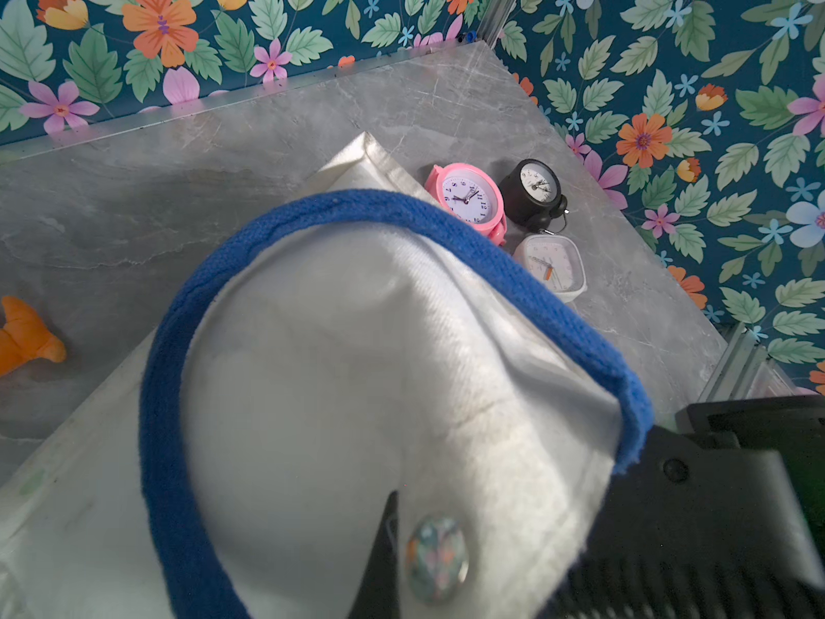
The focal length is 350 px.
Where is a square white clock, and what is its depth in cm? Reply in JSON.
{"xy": [551, 264], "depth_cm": 49.4}
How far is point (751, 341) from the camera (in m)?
0.633
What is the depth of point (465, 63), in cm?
65.7
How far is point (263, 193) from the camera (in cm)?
42.6
